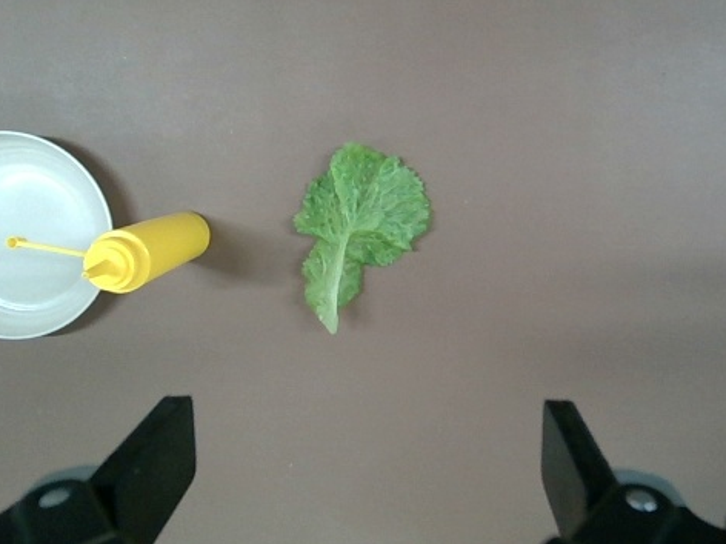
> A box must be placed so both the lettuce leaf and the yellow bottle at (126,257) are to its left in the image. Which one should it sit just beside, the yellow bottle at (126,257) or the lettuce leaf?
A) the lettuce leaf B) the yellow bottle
A)
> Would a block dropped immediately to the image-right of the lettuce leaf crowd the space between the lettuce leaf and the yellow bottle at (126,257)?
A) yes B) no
B)
